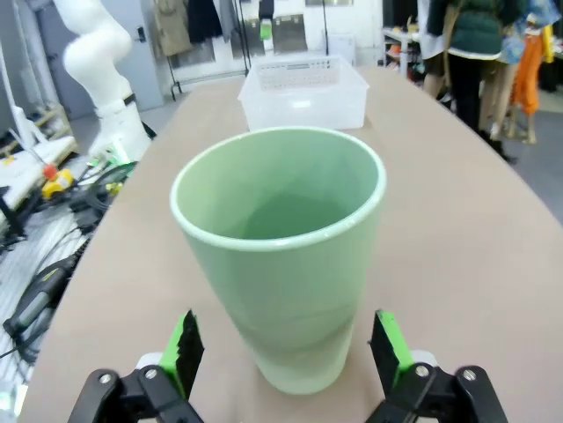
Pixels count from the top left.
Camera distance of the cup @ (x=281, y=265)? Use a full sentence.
The cup @ (x=281, y=265) appears at a camera distance of 0.099m.
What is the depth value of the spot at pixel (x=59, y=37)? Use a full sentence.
The spot at pixel (x=59, y=37) lies at roughly 2.903m from the camera.
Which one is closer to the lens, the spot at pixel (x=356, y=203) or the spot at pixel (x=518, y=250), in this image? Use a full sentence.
The nearer to the camera, of the spot at pixel (x=356, y=203) and the spot at pixel (x=518, y=250), is the spot at pixel (x=356, y=203).
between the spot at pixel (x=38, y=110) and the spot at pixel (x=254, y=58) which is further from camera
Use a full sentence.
In terms of distance to the camera, between the spot at pixel (x=38, y=110) and the spot at pixel (x=254, y=58) the larger belongs to the spot at pixel (x=254, y=58).
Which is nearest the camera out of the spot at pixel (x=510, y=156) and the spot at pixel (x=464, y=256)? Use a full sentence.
For the spot at pixel (x=510, y=156) versus the spot at pixel (x=464, y=256), closer to the camera is the spot at pixel (x=464, y=256).
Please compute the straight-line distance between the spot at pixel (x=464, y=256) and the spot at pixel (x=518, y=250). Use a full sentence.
Taking depth into account, the spot at pixel (x=464, y=256) and the spot at pixel (x=518, y=250) are 0.071m apart.
